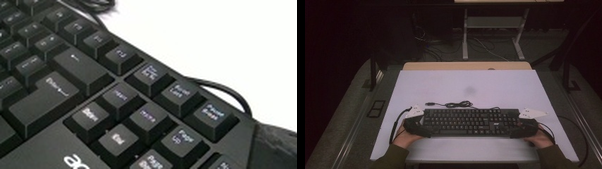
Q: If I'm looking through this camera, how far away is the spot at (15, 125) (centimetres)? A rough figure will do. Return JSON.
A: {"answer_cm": 15}
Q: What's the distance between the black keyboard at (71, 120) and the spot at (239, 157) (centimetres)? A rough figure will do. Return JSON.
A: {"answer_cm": 7}
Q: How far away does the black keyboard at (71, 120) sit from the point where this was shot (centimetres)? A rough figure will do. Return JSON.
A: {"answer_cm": 15}
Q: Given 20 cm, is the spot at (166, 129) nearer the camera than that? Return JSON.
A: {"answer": true}
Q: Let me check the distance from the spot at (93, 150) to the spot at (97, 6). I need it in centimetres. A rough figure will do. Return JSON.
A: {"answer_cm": 14}
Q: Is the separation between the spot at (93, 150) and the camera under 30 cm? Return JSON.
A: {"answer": true}
